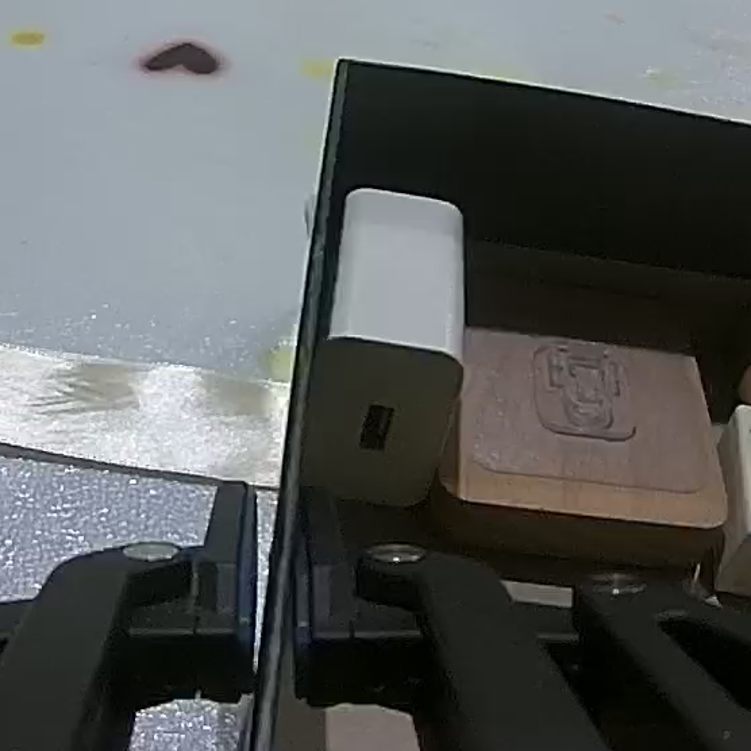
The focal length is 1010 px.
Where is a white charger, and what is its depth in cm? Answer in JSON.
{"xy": [388, 362], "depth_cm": 18.2}
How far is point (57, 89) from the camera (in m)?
0.338
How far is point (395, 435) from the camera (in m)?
0.191
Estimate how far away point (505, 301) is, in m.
0.238
